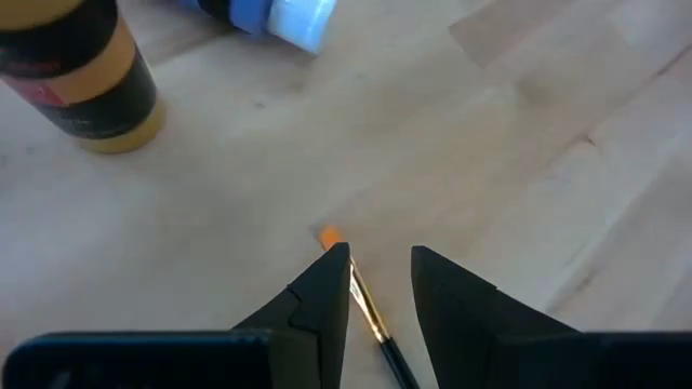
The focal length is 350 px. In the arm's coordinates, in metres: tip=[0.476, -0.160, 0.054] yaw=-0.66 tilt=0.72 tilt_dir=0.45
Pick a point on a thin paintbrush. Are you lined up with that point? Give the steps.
Thin paintbrush: at (368, 313)
Where the gripper would land if it went straight down: (343, 268)
Error right in the picture ≈ 0.010 m
Error up in the picture ≈ -0.018 m
Picture right, in the arm's axes = (cos(yaw), sin(yaw)) = (cos(-0.66), sin(-0.66)) = (0.790, -0.613)
Picture up, in the arm's axes = (-sin(yaw), cos(yaw)) = (0.613, 0.790)
Move = error right * picture right + error up * picture up = 0.010 * (0.790, -0.613) + (-0.018) * (0.613, 0.790) = (-0.003, -0.020) m
Target = tip + move = (0.476, -0.160) + (-0.003, -0.020) = (0.473, -0.180) m
Distance to move = sqrt((-0.003)^2 + (-0.020)^2) = 0.02022 m
Lined up (within 0.02 m)? 0.02022 >= 0.02, so no
